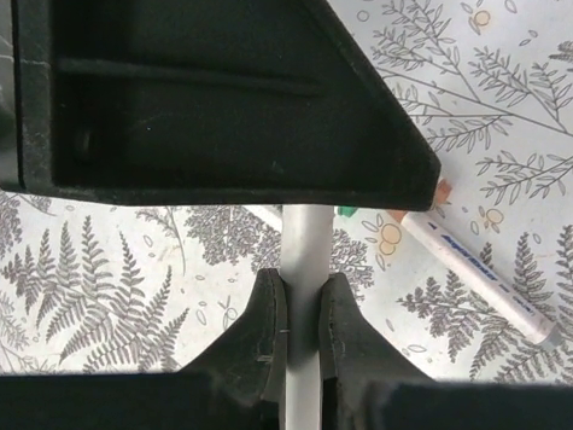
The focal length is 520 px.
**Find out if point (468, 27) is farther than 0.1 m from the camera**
Yes

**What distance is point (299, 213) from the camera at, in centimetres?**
13.1 cm

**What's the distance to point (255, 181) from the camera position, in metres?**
0.106 m

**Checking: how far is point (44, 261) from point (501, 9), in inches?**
12.8 in

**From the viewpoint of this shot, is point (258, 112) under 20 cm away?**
Yes

